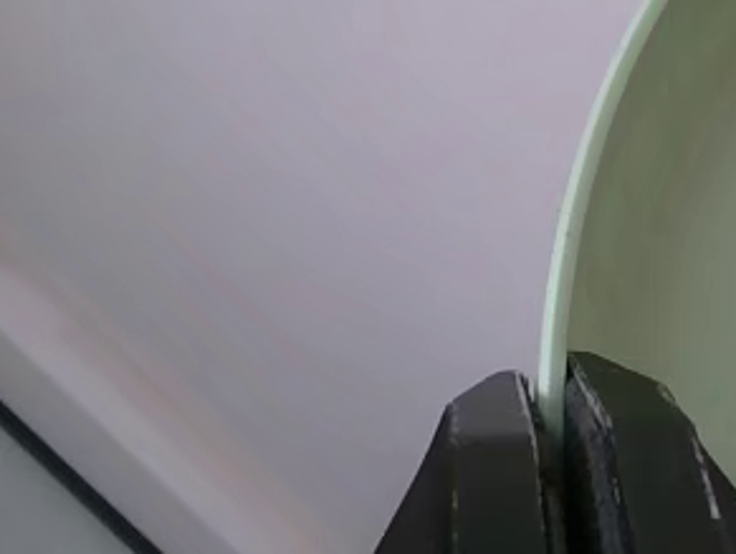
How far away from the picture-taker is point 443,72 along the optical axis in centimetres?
84.8

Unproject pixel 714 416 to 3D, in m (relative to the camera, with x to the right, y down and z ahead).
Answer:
(0.043, 0.017, 0.120)

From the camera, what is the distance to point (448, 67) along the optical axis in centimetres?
84.0

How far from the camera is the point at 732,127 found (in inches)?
4.81

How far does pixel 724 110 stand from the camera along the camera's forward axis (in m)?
0.121

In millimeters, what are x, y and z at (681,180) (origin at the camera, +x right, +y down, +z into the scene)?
(38, -12, 118)

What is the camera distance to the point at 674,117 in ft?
0.380

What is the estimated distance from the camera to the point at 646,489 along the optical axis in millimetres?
71

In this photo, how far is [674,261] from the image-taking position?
0.389 ft

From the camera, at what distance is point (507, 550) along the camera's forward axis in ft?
0.219

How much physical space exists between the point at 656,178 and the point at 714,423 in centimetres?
3.1

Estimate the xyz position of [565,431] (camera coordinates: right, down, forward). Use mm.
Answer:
(17, 13, 85)

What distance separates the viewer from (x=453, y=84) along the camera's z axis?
0.847 metres
